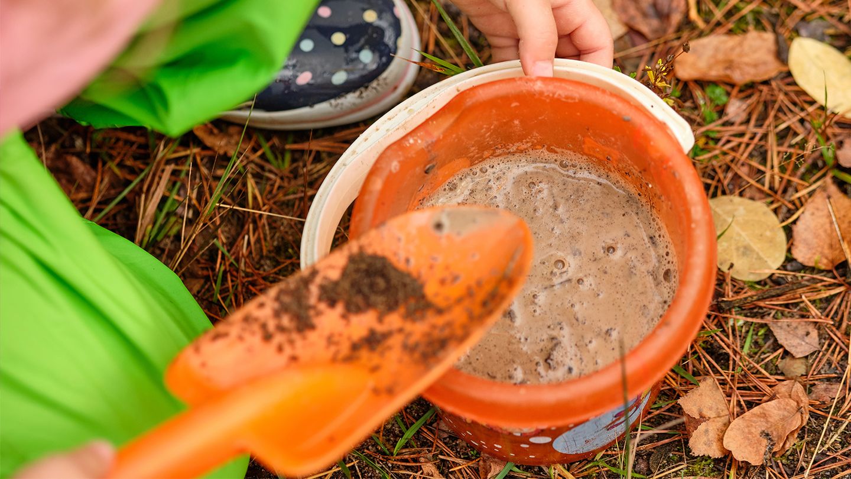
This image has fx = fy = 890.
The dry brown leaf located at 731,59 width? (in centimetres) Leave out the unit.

2.8

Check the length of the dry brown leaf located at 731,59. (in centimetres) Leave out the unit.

5.9

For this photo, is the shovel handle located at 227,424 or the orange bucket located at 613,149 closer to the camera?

shovel handle

